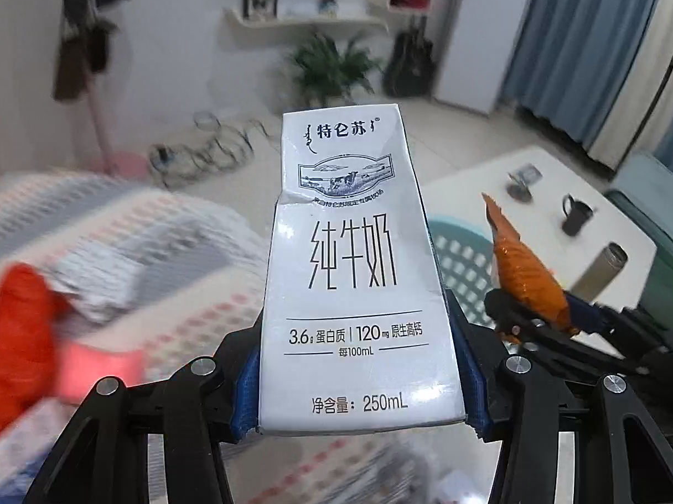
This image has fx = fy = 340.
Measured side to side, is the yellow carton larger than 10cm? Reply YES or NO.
The camera can't see the yellow carton from here.
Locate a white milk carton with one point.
(352,269)
